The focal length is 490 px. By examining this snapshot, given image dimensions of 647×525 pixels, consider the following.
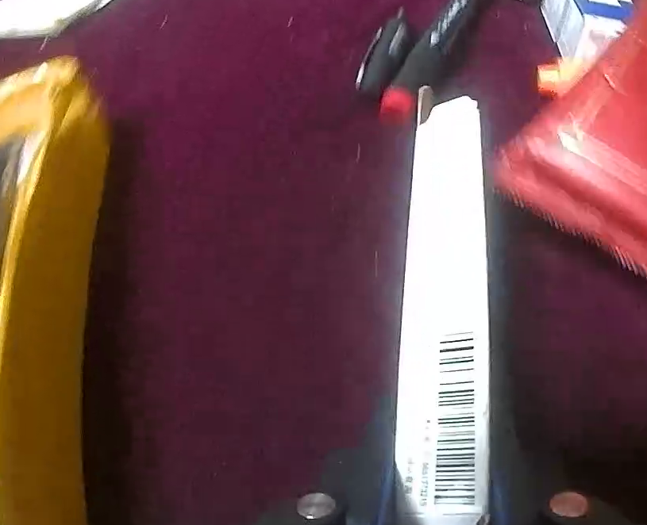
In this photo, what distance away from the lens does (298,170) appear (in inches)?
7.05

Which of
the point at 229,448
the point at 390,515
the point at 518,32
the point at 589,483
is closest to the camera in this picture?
the point at 390,515

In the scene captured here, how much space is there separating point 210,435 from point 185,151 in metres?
0.12

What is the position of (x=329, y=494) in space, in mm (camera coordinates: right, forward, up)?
(-1, 82, -42)

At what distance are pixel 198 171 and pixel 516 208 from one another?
0.12m

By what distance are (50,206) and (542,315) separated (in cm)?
16.1

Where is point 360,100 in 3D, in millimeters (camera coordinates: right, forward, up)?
(13, 197, 68)

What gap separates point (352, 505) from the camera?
8.0 cm

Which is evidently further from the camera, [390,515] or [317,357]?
[317,357]

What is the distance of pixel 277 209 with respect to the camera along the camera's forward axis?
0.17 meters

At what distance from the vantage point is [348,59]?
21.5 centimetres

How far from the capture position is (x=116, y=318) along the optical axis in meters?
0.16

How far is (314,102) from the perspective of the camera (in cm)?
19.9

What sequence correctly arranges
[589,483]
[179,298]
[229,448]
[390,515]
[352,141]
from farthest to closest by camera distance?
1. [352,141]
2. [179,298]
3. [229,448]
4. [589,483]
5. [390,515]

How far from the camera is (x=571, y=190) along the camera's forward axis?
0.399 ft

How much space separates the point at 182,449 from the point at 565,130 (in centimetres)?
14.3

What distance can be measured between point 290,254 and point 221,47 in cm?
14.2

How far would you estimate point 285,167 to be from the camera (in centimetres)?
18.1

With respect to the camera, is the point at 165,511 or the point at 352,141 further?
the point at 352,141

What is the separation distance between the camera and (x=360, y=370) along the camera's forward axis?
135mm

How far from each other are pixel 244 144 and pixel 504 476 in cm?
15.6

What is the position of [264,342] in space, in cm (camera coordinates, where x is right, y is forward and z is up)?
(-1.8, 14.4, -2.3)

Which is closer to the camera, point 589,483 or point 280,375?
point 589,483
